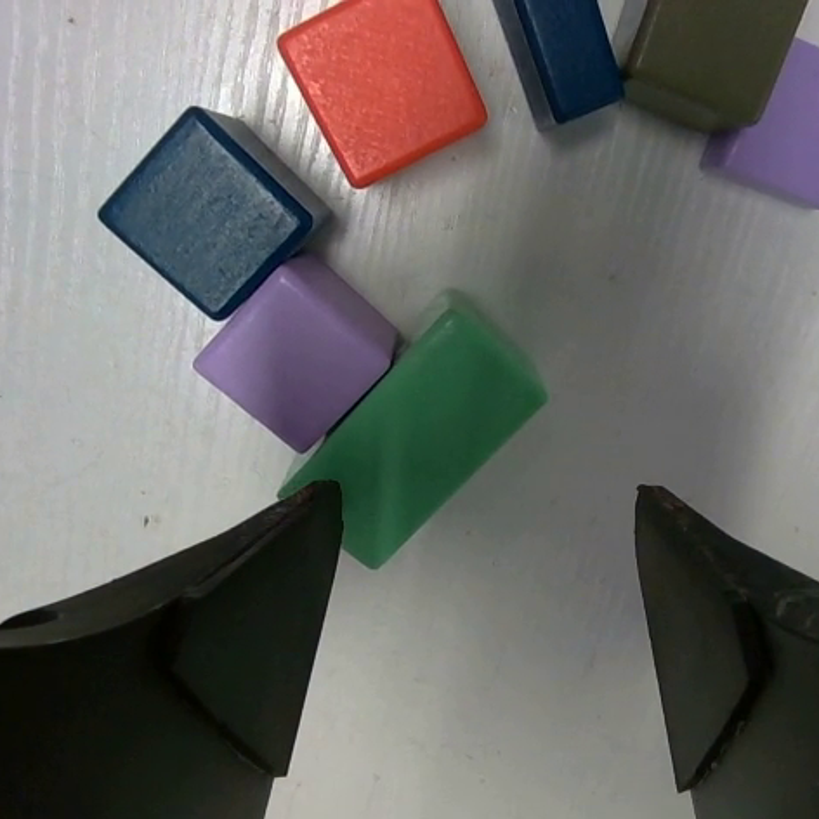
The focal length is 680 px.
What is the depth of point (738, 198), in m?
0.168
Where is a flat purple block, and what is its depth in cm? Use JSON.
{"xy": [797, 125], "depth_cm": 14.8}
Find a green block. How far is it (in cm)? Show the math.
Location: (415, 429)
Edge pixels: (369, 394), (465, 479)
Size in pixels = sqrt((465 - 369)^2 + (479 - 394)^2) = 128 px
Actual size: about 2.8 cm
Depth = focal length * actual size / size in pixels = 680 * 2.8 / 128 = 14.9 cm
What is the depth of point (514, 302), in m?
0.171
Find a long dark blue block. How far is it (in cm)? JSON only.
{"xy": [566, 52], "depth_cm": 12.7}
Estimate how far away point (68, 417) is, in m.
0.170
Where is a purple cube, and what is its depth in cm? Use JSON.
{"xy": [294, 351], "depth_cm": 14.0}
